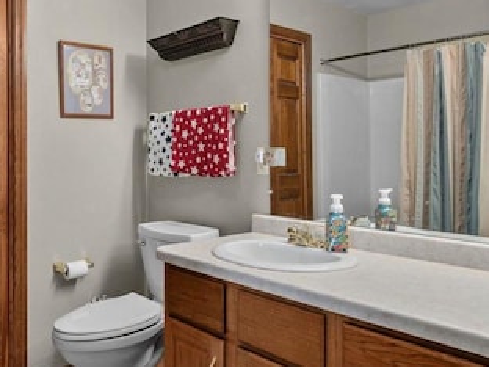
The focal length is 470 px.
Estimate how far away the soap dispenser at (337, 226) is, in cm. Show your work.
Edge pixels: (337, 193), (336, 252)
Actual size ≈ 20.5 cm
Size in the image = √((337 - 336)² + (252 - 193)²) = 59 px
Depth = focal length · actual size / size in the image = 470 · 20.5 / 59 = 163.3 cm
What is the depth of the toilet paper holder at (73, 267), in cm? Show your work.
Edge pixels: (53, 270), (94, 265)
Actual size ≈ 21.2 cm
Size in the image = √((94 - 53)² + (270 - 265)²) = 41 px
Depth = focal length · actual size / size in the image = 470 · 21.2 / 41 = 243.0 cm
